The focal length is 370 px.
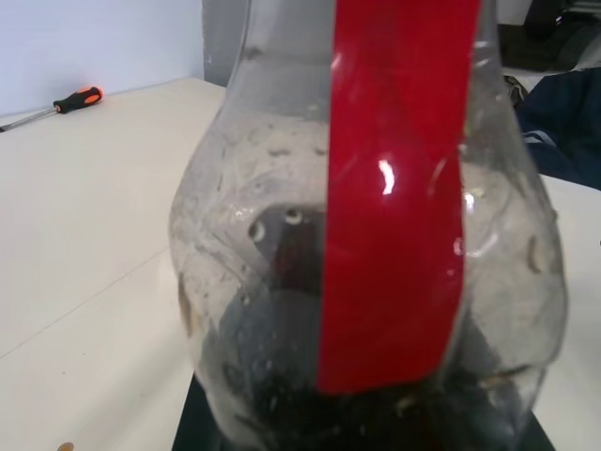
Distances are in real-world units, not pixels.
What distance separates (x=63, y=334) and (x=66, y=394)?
2.00 inches

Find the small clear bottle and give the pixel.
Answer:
[376,236]

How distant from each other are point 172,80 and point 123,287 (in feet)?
2.228

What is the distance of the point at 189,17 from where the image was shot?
0.834 metres

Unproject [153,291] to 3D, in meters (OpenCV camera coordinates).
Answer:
(-0.122, 0.052, 0.309)

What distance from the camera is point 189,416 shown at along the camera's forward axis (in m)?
0.067

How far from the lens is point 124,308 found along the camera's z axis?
29.1 centimetres

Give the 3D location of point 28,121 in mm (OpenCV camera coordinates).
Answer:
(-425, -169, 576)

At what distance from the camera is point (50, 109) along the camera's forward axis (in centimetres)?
62.9

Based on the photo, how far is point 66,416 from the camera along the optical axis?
219mm

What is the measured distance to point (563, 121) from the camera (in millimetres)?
900

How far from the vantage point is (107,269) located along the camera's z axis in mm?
326

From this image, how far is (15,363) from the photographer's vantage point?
0.802 ft

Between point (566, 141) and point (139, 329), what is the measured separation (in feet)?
3.433
